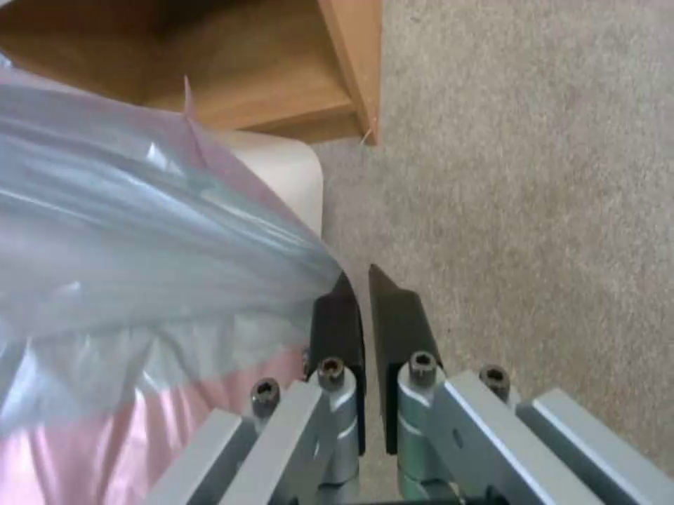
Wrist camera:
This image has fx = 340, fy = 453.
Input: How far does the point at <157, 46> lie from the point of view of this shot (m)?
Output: 0.58 m.
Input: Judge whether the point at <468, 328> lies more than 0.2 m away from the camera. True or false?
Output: True.
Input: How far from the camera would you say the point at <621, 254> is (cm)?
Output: 35 cm.
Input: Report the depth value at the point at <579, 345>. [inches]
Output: 13 in.
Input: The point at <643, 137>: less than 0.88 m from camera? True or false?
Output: True.
